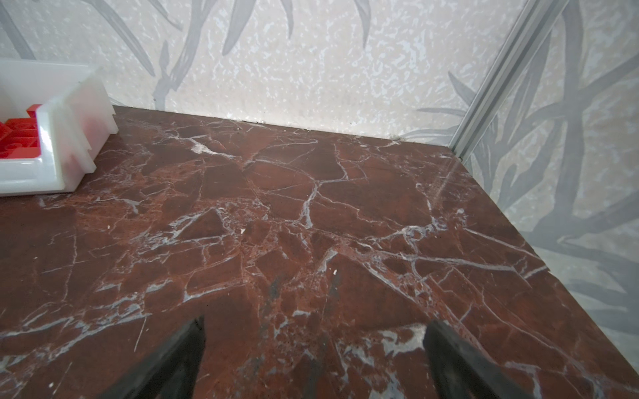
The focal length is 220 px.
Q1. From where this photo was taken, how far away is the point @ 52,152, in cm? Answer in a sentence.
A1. Looking through the camera, the point @ 52,152 is about 20.5 centimetres away.

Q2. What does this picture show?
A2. A mostly empty reddish-brown marbled surface with a white bin holding red items at the left edge, in front of a pale wall with grey leaf shapes.

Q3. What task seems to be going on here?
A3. No clear task is visible, as the gripper isn't holding anything.

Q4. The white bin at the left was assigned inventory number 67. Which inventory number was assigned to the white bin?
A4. Number 67

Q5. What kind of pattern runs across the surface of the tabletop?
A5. White marble-like veins

